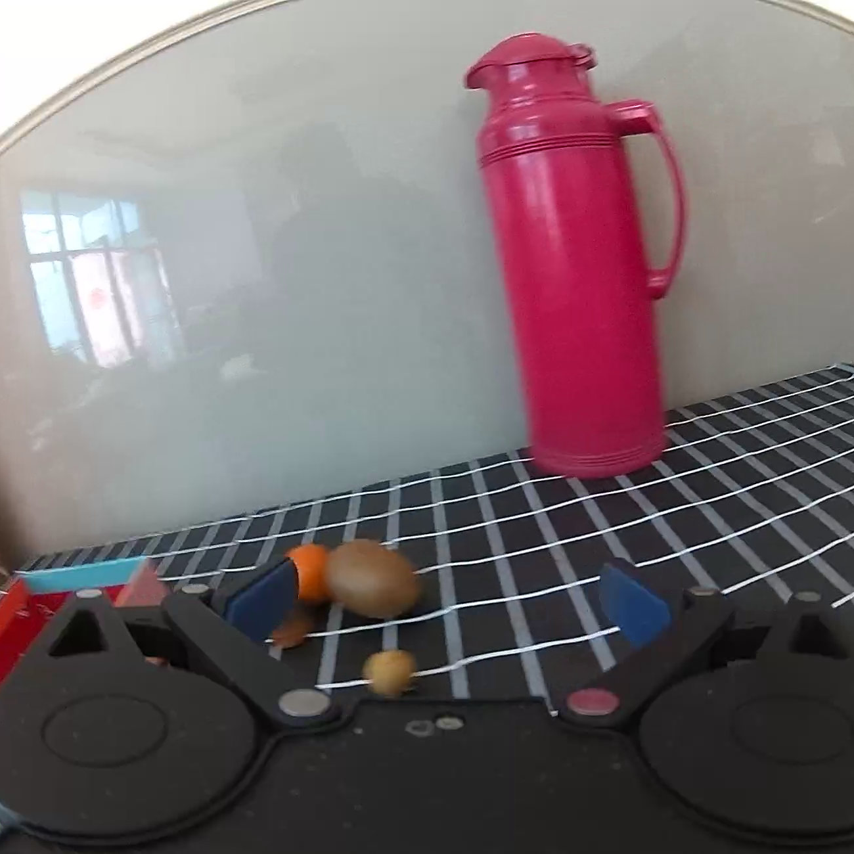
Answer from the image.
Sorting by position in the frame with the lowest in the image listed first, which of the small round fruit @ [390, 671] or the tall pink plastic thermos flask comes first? The small round fruit
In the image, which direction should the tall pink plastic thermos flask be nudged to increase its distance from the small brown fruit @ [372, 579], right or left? Right
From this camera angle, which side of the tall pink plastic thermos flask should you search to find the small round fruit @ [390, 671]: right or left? Left
